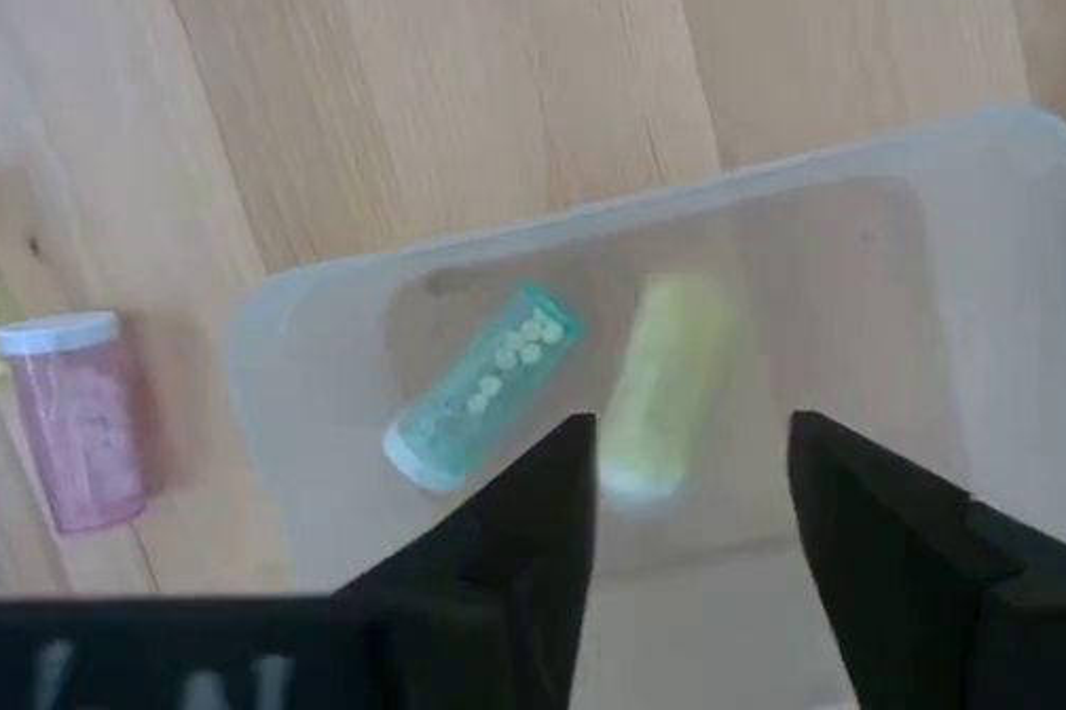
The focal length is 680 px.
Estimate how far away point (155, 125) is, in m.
0.197
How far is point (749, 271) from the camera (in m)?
0.204
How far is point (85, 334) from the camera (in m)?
0.196
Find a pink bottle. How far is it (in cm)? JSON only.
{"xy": [64, 351], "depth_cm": 19.4}
